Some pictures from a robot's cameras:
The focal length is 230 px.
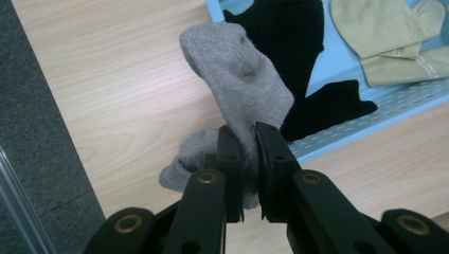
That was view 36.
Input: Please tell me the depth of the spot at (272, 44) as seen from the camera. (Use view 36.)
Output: From the lens, the spot at (272, 44) is about 0.268 metres away.
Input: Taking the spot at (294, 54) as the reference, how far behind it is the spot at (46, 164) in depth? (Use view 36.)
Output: The spot at (46, 164) is farther from the camera than the spot at (294, 54) by 0.669 metres.
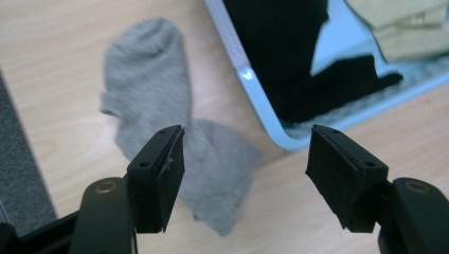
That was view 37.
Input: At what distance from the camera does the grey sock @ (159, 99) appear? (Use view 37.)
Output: The grey sock @ (159, 99) is at a depth of 0.232 metres.
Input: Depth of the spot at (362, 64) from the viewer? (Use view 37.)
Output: The estimated depth of the spot at (362, 64) from the camera is 0.237 metres.
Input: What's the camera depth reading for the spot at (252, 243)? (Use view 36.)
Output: Measured from the camera, the spot at (252, 243) is 0.306 metres away.
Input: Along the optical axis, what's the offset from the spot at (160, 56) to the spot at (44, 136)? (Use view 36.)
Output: The additional distance from the camera to the spot at (44, 136), beyond the spot at (160, 56), is 0.659 metres.
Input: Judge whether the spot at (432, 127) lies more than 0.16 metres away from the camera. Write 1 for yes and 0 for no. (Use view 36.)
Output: 1
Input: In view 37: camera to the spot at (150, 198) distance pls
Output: Seen from the camera, the spot at (150, 198) lies at a depth of 0.070 metres.
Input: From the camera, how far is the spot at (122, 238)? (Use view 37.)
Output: From the lens, the spot at (122, 238) is about 0.049 metres away.
